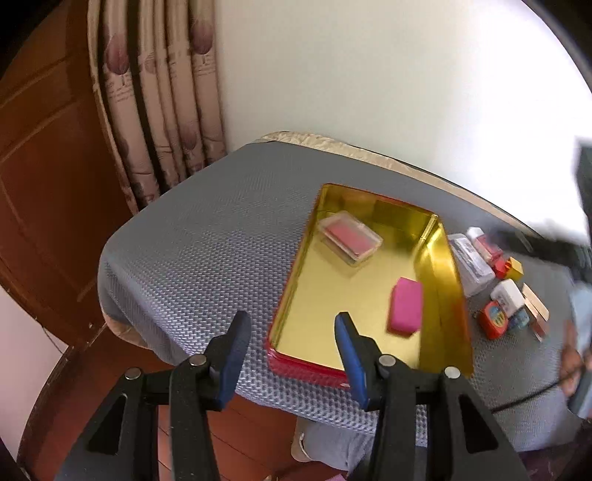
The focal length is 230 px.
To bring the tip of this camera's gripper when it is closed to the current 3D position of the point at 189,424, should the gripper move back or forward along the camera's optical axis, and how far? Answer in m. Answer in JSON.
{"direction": "back", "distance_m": 0.085}

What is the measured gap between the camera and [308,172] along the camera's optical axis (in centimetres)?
42.8

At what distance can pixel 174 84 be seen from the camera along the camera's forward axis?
19.79 inches

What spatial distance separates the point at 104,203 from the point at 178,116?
381 mm

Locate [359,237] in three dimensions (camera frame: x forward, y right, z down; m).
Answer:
(0.261, 0.081, -0.020)

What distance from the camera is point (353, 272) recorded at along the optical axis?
25.6 cm

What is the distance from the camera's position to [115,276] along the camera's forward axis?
0.849 ft

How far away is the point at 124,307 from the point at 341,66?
723 mm

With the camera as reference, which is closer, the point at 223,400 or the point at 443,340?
the point at 223,400

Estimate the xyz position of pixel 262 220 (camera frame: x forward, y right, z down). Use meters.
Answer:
(0.311, -0.040, -0.047)

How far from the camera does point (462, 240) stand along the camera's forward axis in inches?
10.50

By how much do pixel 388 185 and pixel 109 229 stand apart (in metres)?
0.858

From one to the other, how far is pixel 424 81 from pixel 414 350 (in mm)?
574

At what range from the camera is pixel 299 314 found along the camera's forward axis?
0.220 meters

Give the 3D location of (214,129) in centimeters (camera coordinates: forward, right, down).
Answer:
(70.6, -28.3, -45.8)

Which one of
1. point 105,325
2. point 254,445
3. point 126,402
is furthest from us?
point 105,325

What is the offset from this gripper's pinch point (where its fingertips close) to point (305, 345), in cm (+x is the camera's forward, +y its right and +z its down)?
(6.8, 1.4, 5.0)

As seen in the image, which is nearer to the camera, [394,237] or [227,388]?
[227,388]

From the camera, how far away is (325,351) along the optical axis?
0.643 ft

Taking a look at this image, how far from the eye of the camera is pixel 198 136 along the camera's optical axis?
2.242 feet

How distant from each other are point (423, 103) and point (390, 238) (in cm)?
41.1

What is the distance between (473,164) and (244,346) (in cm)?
65.7

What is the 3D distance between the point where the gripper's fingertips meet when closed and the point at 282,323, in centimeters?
8.7

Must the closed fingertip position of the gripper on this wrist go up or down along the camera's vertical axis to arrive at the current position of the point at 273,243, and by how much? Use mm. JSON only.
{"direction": "up", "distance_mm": 48}

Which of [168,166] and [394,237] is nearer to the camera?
[394,237]

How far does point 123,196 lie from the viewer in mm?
597

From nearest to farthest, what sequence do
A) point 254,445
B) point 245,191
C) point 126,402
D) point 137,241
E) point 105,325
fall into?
point 126,402, point 137,241, point 245,191, point 254,445, point 105,325
